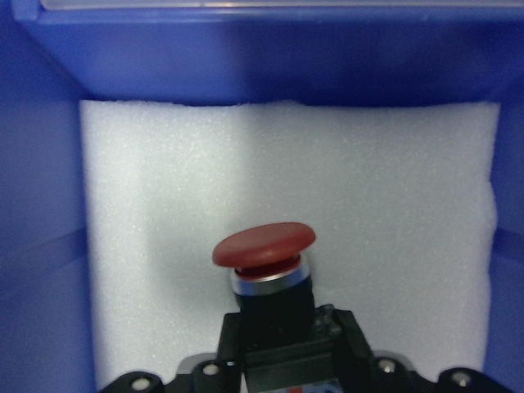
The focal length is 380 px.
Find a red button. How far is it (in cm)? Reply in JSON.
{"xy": [255, 247], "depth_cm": 13.8}
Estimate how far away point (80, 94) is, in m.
0.154
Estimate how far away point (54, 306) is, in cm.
14.0
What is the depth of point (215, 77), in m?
0.146
